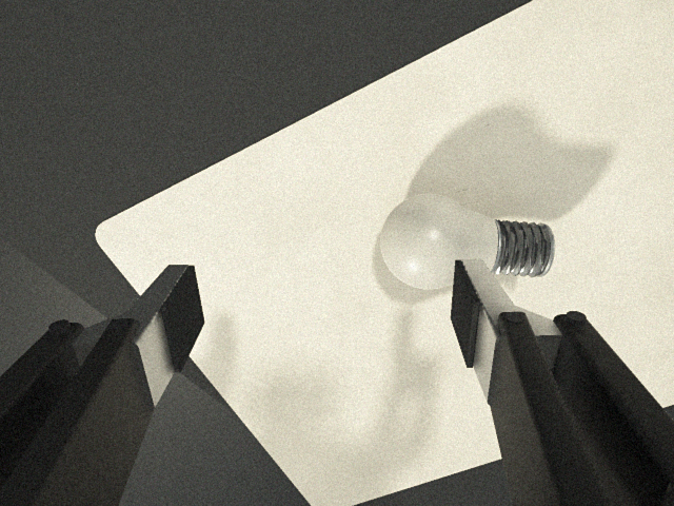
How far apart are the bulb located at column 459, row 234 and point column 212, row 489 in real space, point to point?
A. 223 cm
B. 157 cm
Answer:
B. 157 cm
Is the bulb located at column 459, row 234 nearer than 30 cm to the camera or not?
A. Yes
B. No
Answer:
A. Yes
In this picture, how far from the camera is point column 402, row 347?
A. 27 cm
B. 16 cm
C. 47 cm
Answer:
A. 27 cm
